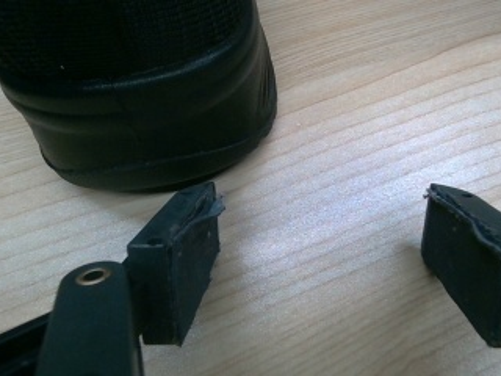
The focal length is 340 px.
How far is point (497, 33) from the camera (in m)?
0.161
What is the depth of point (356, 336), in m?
0.095
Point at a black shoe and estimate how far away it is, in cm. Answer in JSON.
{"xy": [136, 77], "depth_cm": 8.5}
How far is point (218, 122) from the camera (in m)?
0.105
